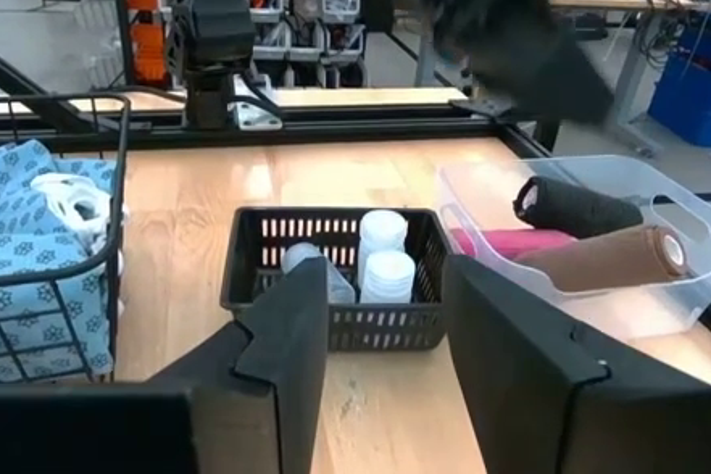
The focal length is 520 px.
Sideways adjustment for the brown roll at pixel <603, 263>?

16.8 cm right

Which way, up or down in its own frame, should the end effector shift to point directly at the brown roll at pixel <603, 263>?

down

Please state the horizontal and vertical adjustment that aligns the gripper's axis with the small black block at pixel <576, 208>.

18.5 cm right, 10.9 cm down

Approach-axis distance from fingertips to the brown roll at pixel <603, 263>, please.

20.9 cm

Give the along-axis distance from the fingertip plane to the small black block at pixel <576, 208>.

29.3 cm

